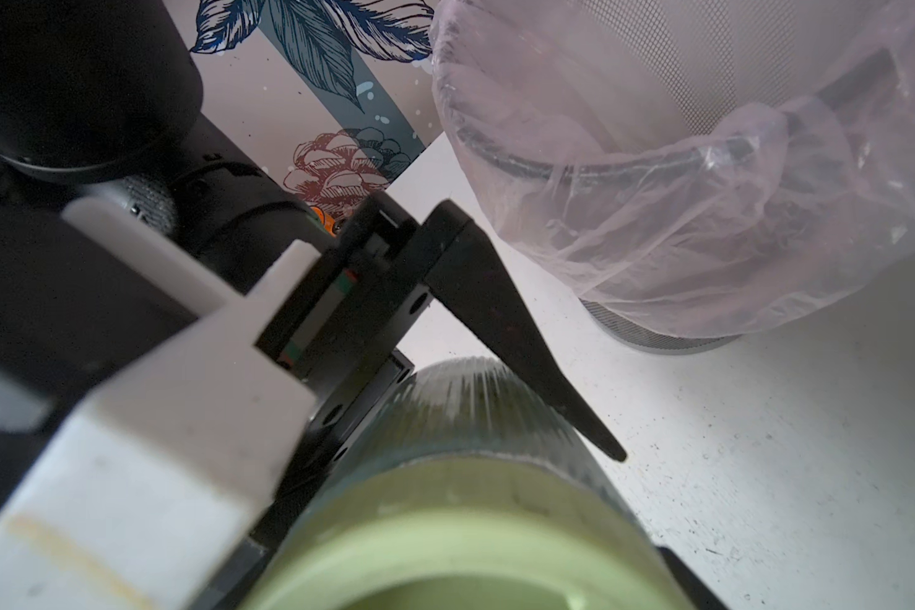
lateral gap from the fingertips to the pinkish plastic bag seen at column 720, row 132 (meters; count right as positive) = 0.092
the pinkish plastic bag seen at column 720, row 132 axial distance ahead of gripper (meters) = 0.105
